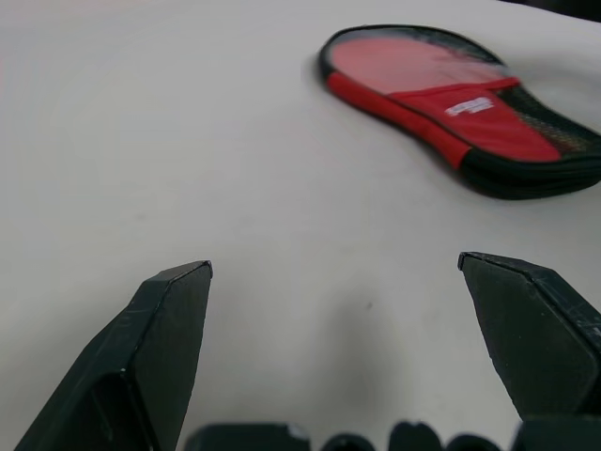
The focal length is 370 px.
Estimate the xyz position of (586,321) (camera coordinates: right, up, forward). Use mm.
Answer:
(50, -16, 62)

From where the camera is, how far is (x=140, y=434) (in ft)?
0.20

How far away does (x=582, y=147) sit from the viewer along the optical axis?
230 mm

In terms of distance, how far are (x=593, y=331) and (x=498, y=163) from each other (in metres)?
0.17

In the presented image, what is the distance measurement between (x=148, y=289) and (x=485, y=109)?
26.2cm

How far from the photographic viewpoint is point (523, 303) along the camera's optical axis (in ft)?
0.25

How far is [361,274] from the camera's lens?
7.01 inches

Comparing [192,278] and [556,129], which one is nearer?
[192,278]

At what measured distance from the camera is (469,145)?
0.22 metres

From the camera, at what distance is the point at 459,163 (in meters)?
0.22

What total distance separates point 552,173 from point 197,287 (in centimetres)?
21.4

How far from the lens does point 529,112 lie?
0.26 metres

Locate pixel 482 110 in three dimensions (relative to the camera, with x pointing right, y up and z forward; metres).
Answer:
(0.128, 0.082, 0.256)

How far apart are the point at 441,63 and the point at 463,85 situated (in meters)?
0.05

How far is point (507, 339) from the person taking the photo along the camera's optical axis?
0.267ft

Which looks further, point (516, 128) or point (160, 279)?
point (516, 128)

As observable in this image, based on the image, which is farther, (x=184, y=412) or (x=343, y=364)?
(x=343, y=364)

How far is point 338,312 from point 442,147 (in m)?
0.13

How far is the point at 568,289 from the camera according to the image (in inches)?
2.77

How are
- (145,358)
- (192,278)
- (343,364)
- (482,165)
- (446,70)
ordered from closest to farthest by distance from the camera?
1. (145,358)
2. (192,278)
3. (343,364)
4. (482,165)
5. (446,70)

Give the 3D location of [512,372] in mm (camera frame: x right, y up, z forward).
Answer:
(46, -32, 79)

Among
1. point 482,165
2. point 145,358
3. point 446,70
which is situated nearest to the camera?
point 145,358
